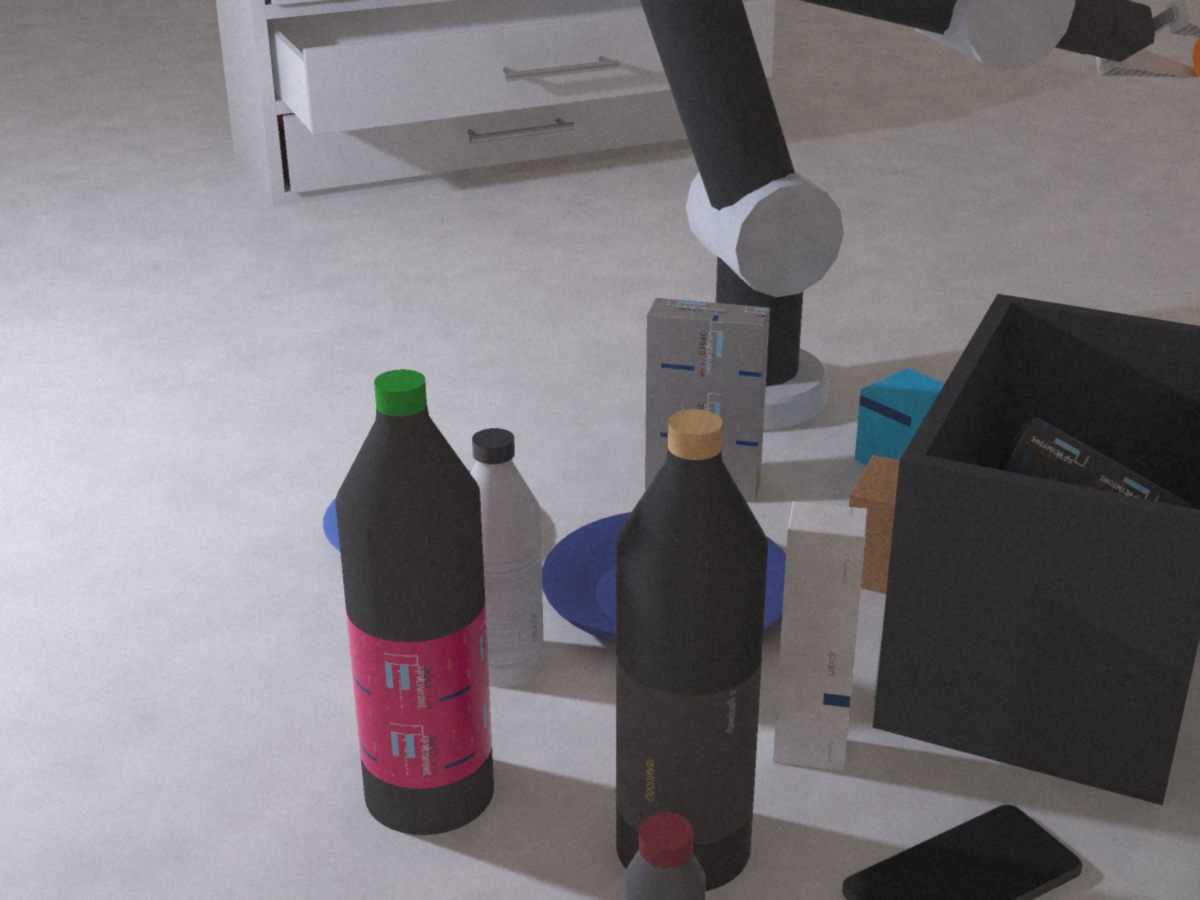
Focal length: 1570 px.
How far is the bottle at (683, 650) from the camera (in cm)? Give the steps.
Physical size ≈ 8.5 cm
Opposite edges: (616, 650), (761, 650)
Apparent size = 761 - 616 = 145 px
Distance from the camera = focal length * physical size / apparent size = 1570 * 8.5 / 145 = 92.0 cm
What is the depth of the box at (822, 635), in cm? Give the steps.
Physical size ≈ 4.8 cm
Opposite edges: (781, 632), (855, 639)
Apparent size = sqrt((855 - 781)^2 + (639 - 632)^2) = 74 px
Distance from the camera = focal length * physical size / apparent size = 1570 * 4.8 / 74 = 101.8 cm
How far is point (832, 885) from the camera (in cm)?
98.9
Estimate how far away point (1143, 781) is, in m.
1.05
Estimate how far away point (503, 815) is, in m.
1.05
